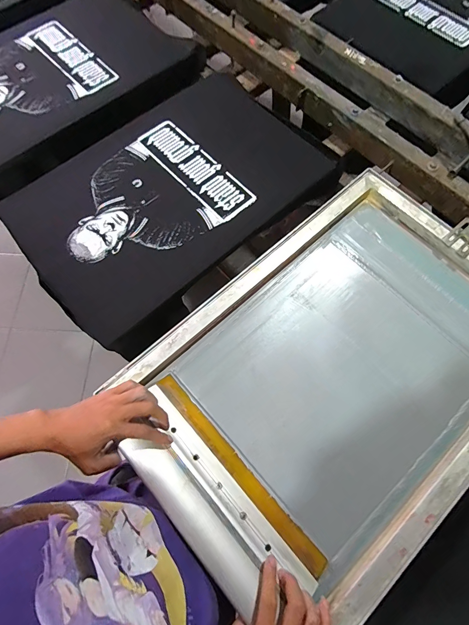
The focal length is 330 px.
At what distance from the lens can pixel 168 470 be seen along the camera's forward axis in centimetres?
44.4

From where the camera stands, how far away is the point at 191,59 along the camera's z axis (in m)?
0.832

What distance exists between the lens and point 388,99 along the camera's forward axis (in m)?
0.751

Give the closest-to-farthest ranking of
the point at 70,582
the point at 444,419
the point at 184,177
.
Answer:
the point at 70,582
the point at 444,419
the point at 184,177

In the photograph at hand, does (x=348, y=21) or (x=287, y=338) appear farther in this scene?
(x=348, y=21)

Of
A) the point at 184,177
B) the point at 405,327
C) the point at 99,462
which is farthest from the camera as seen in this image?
the point at 184,177

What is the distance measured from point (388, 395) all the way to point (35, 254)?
0.697 metres

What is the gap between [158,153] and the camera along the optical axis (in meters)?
0.718

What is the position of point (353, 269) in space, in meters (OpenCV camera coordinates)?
(0.223, -0.081, 0.617)

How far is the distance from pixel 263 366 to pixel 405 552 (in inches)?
12.31

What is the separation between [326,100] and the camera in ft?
2.388

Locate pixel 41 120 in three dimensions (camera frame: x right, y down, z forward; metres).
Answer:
(-0.442, -0.437, 0.753)

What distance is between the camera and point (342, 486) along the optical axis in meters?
0.481

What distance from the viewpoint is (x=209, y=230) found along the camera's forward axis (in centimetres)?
64.7

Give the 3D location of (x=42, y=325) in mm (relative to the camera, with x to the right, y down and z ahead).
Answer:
(-948, 67, 1608)

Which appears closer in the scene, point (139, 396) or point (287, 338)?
point (139, 396)

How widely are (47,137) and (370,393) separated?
853 millimetres

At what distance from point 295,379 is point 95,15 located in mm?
1157

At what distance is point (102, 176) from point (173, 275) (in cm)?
28.3

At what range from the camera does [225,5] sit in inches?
37.33

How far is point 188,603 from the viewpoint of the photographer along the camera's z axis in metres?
0.383

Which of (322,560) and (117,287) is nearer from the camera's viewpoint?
(322,560)

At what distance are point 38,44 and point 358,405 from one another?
113.7 cm
